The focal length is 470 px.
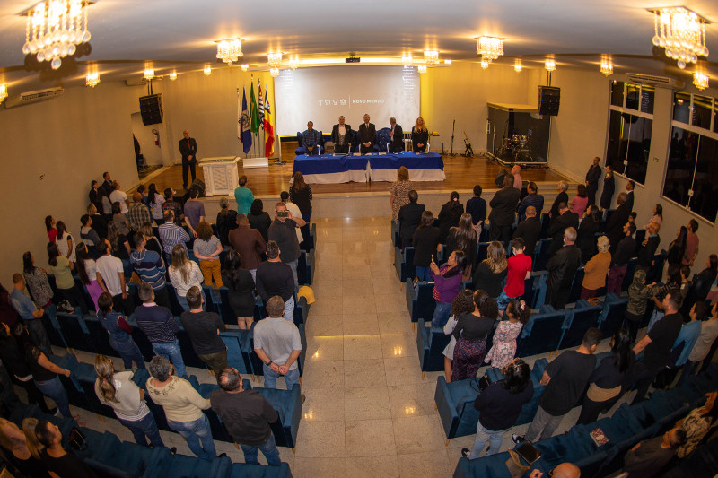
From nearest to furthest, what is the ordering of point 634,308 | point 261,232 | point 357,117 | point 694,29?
1. point 694,29
2. point 634,308
3. point 261,232
4. point 357,117

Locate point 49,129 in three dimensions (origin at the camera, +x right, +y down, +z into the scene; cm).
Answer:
(-608, -215, 920)

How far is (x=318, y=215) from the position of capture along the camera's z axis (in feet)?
36.6

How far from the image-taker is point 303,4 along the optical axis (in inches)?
121

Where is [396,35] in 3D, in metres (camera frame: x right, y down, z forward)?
(0.43, -2.36, 5.41)

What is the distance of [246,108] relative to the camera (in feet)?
43.7

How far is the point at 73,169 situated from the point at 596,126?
12.1 meters

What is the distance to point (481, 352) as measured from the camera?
473 centimetres

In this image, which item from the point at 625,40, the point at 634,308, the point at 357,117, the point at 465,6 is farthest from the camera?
the point at 357,117

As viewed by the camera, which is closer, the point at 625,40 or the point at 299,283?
the point at 625,40

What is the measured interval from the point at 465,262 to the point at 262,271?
2.25 metres

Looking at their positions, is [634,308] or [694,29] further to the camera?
[634,308]

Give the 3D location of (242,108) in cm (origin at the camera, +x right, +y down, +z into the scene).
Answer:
(-330, -370, 1331)

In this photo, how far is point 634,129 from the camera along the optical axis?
33.6 feet

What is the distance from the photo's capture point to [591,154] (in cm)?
1183

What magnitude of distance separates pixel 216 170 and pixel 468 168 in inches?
283

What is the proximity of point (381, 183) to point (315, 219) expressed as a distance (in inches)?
87.5

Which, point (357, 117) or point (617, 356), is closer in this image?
point (617, 356)

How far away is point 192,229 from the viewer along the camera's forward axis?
775cm

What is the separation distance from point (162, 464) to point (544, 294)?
515cm

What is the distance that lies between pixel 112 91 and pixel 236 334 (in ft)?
31.8

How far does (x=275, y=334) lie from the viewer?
435 centimetres

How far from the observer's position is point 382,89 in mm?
14945
